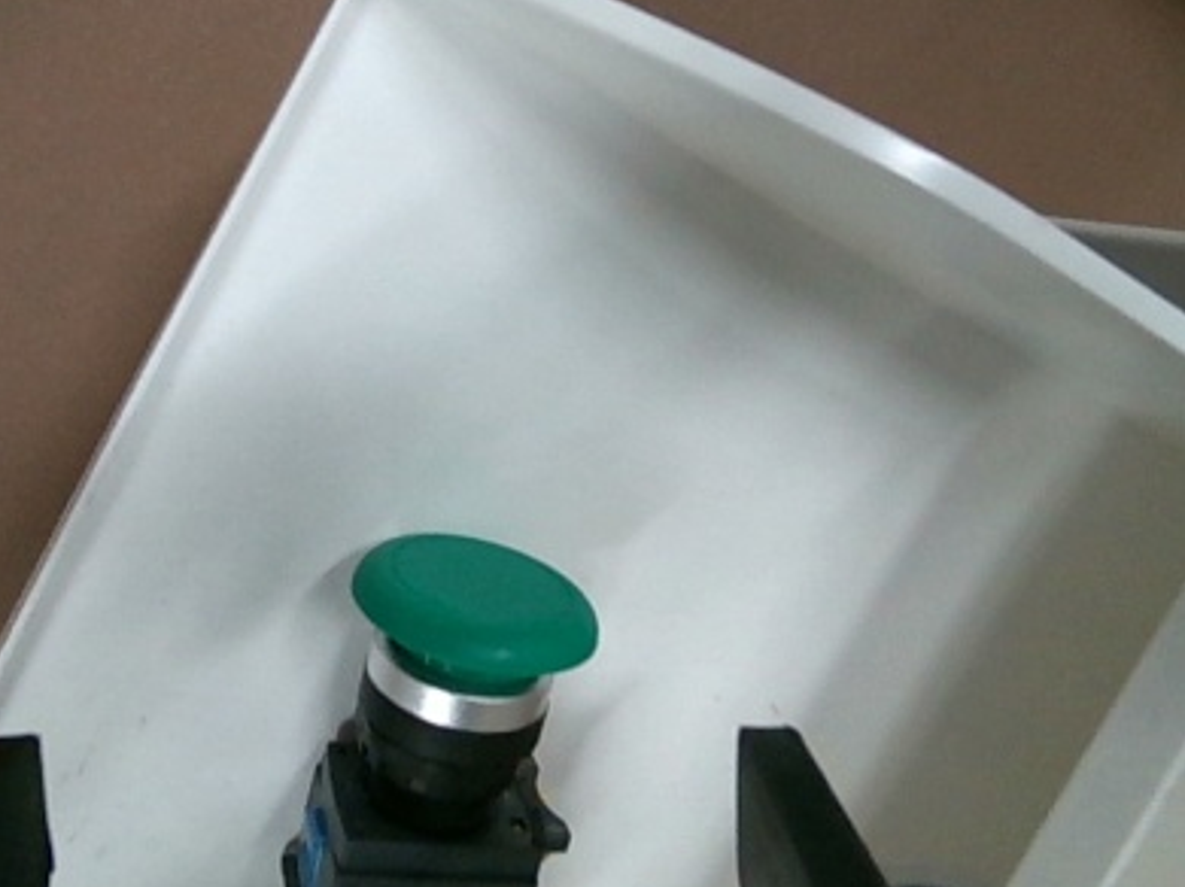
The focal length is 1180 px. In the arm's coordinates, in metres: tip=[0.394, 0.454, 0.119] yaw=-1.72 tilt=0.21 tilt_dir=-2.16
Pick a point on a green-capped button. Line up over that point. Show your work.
Green-capped button: at (478, 621)
Spot straight below the gripper: (383, 722)
Offset right in the image: about 0.014 m
Offset up in the image: about 0.015 m
Image right, in the arm's axes = (cos(yaw), sin(yaw)) = (cos(-1.72), sin(-1.72)) = (-0.149, -0.989)
Image up, in the arm's axes = (-sin(yaw), cos(yaw)) = (0.989, -0.149)
Move = offset right * image right + offset up * image up = 0.014 * (-0.149, -0.989) + 0.015 * (0.989, -0.149) = (0.013, -0.016) m
New position = tip + move = (0.394, 0.454) + (0.013, -0.016) = (0.407, 0.438) m
Length of the move = sqrt(0.013^2 + (-0.016)^2) = 0.021 m
Already lined up (within 0.02 m)? 0.021 >= 0.02, so no
